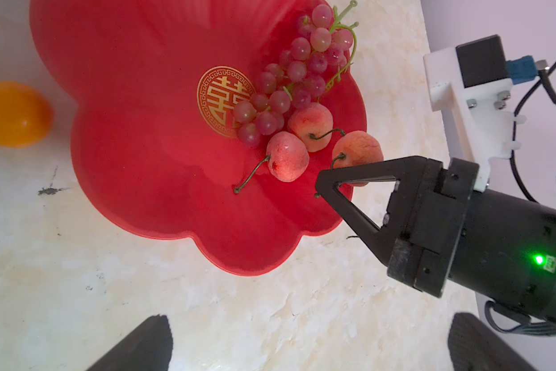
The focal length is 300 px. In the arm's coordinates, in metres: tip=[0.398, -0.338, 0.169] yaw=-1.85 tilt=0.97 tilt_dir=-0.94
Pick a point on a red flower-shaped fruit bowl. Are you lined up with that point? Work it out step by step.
Red flower-shaped fruit bowl: pixel (176, 6)
Spot straight below the gripper: (154, 287)
Gap right in the picture ≈ -0.010 m (measured in the arm's xy plane; from this camera angle, the point appears right of the landing spot)
Gap up in the picture ≈ 0.193 m
Picture right, in the arm's axes = (cos(yaw), sin(yaw)) = (cos(-1.85), sin(-1.85)) = (-0.276, -0.961)
Picture up, in the arm's axes = (-sin(yaw), cos(yaw)) = (0.961, -0.276)
Move = gap right * picture right + gap up * picture up = -0.010 * (-0.276, -0.961) + 0.193 * (0.961, -0.276) = (0.188, -0.044) m
Target = tip + move = (0.398, -0.338) + (0.188, -0.044) = (0.586, -0.382) m
Length of the move = sqrt(0.188^2 + (-0.044)^2) = 0.193 m
Lined up (within 0.02 m)? 0.193 >= 0.02, so no
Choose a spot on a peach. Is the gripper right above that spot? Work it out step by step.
Peach: pixel (355, 149)
Spot straight below the gripper: (154, 287)
Gap right in the picture ≈ 0.114 m
Gap up in the picture ≈ 0.094 m
Picture right, in the arm's axes = (cos(yaw), sin(yaw)) = (cos(-1.85), sin(-1.85)) = (-0.276, -0.961)
Picture up, in the arm's axes = (-sin(yaw), cos(yaw)) = (0.961, -0.276)
Move = gap right * picture right + gap up * picture up = 0.114 * (-0.276, -0.961) + 0.094 * (0.961, -0.276) = (0.059, -0.135) m
Target = tip + move = (0.398, -0.338) + (0.059, -0.135) = (0.457, -0.473) m
Length of the move = sqrt(0.059^2 + (-0.135)^2) = 0.147 m
Lined up (within 0.02 m)? 0.147 >= 0.02, so no
